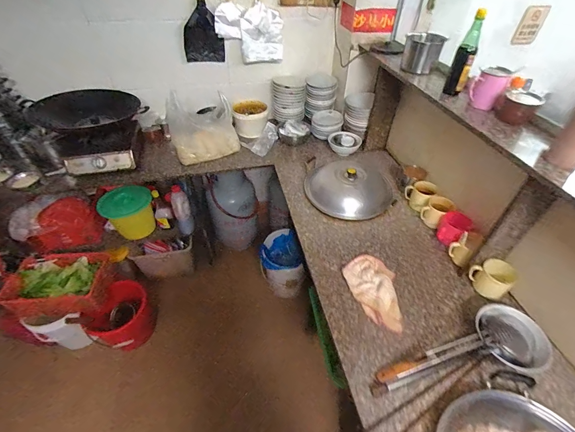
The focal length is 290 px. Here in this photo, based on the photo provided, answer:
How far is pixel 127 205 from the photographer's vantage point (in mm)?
1564

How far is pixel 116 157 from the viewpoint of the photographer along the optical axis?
53.55 inches

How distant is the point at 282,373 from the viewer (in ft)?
5.356

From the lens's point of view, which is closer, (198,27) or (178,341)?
(198,27)

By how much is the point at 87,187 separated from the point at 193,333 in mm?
1000

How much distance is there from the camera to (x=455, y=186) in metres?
1.110

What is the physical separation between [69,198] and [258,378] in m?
1.422

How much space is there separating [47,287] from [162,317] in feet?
1.924

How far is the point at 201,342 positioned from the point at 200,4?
5.881ft

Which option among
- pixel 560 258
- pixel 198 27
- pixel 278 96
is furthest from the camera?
pixel 278 96

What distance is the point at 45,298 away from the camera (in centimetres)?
134.4

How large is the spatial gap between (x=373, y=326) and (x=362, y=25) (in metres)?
1.348

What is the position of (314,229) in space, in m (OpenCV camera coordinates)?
(0.113, 0.056, 1.150)

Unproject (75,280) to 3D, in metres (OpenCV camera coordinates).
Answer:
(-1.041, 0.317, 1.428)

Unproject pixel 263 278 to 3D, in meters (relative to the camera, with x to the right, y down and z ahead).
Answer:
(-0.149, 0.402, 1.813)

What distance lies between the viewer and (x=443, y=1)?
4.323 ft

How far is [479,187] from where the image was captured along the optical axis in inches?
38.95

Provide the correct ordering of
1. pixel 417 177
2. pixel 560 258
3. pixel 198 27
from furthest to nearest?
pixel 198 27
pixel 417 177
pixel 560 258

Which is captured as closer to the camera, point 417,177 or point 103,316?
point 417,177

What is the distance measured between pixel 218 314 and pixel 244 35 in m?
1.564

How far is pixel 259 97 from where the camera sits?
1680mm

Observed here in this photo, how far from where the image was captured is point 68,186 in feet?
4.828

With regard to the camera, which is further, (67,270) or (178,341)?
(178,341)
